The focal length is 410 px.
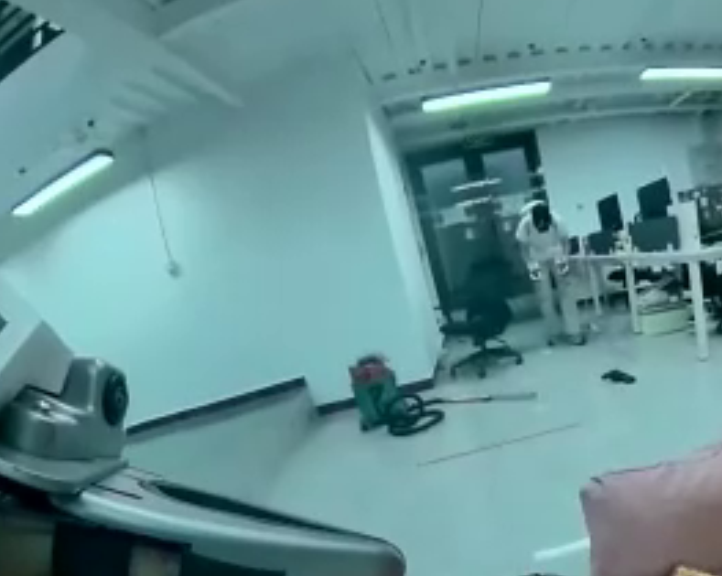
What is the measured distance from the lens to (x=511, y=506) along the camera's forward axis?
4.538ft

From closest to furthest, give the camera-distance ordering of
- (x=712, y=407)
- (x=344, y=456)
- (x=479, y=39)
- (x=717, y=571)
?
(x=717, y=571)
(x=712, y=407)
(x=344, y=456)
(x=479, y=39)

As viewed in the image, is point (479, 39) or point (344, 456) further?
point (479, 39)

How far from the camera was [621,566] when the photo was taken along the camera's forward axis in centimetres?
38.7

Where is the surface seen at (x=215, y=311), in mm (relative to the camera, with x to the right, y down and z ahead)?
(-1226, 169, 3757)

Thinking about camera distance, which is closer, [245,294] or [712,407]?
[712,407]

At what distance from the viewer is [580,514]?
3.806ft

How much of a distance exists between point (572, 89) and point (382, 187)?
2408mm

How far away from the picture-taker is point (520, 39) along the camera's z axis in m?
3.363

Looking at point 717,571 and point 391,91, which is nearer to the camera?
point 717,571

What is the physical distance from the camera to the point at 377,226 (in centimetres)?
339.9

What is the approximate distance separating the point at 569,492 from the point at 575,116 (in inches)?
176.29

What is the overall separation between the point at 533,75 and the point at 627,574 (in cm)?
420.4

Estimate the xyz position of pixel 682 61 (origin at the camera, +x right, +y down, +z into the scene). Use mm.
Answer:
(2831, -2480, 3169)

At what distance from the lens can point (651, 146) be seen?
415.8 cm

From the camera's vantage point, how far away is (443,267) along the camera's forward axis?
4.765 m

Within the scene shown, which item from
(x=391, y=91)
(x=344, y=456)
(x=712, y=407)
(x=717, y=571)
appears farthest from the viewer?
(x=391, y=91)

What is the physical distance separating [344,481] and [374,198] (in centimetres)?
212.8

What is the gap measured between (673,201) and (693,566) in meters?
2.599

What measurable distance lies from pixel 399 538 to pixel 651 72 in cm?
436.7

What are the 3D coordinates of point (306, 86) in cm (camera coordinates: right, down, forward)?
(-52.1, -164.0, 359.7)

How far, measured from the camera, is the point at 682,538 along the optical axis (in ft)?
1.153

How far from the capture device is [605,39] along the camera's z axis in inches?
128.01
